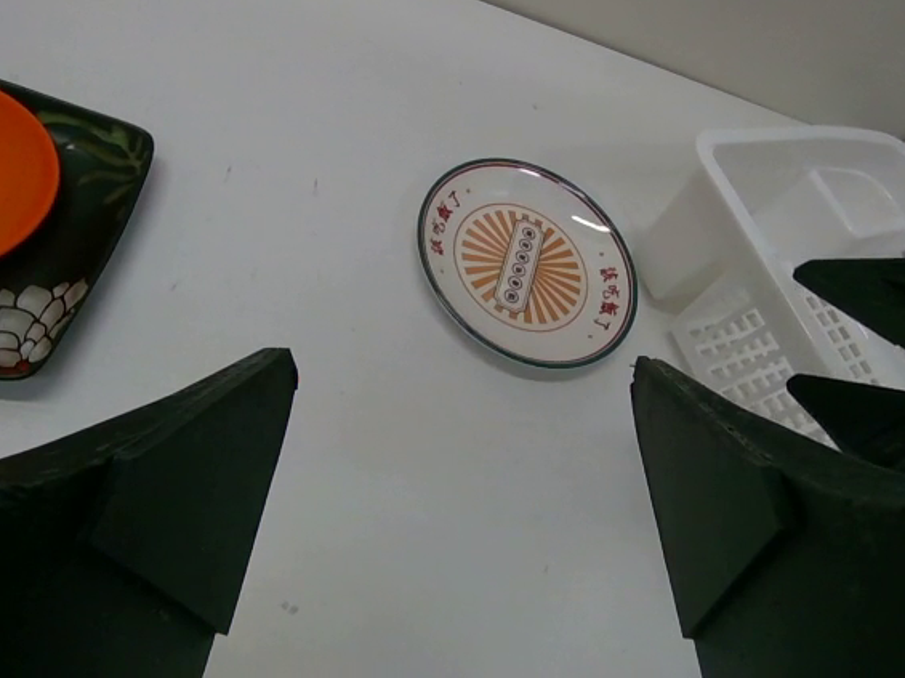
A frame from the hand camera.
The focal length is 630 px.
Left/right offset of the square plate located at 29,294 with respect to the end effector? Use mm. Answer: left: 257 mm
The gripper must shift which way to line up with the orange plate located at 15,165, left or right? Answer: left
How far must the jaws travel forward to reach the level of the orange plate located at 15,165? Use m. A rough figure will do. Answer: 0.22 m
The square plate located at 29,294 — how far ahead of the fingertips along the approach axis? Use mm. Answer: 146 mm
